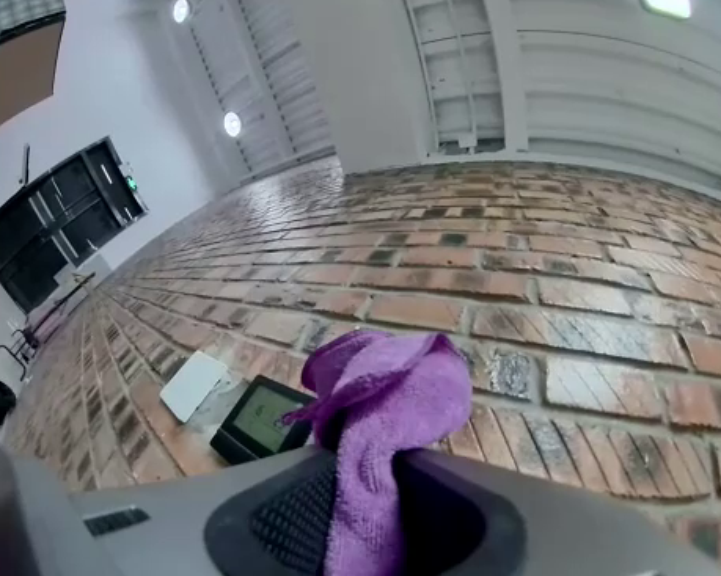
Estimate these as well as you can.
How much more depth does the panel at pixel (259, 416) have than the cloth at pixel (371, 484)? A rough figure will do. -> 117 mm
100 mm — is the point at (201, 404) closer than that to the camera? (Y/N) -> N
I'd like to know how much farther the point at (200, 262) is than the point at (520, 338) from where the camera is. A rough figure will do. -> 567 mm
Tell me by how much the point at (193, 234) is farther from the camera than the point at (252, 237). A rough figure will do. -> 689 mm
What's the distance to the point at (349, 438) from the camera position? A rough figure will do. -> 82 mm
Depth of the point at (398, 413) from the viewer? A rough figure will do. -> 87 mm
